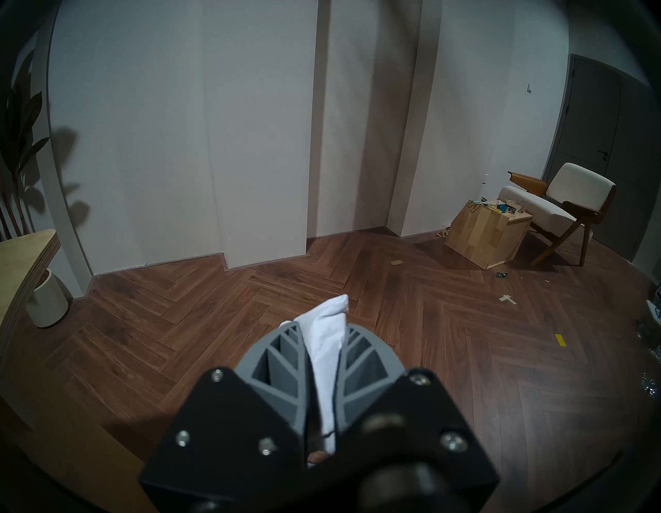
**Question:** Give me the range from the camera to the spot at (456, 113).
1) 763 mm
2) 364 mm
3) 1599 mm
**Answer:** 3

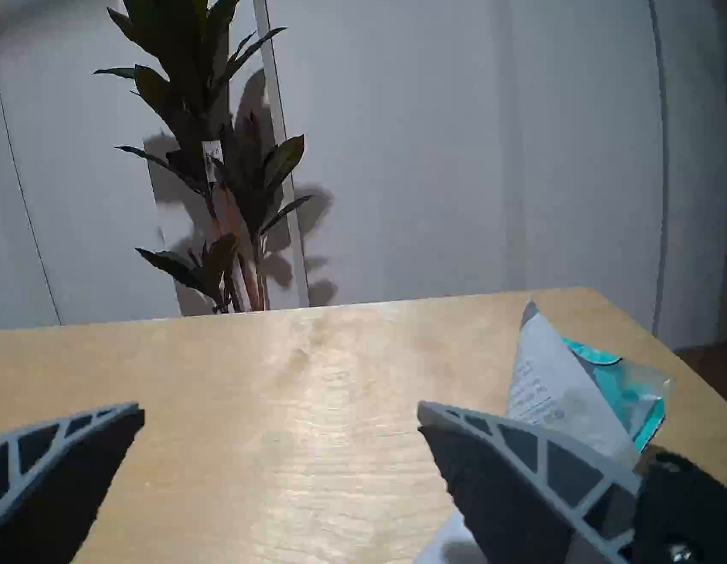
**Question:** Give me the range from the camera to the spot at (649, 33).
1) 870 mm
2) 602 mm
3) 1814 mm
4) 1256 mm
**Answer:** 4

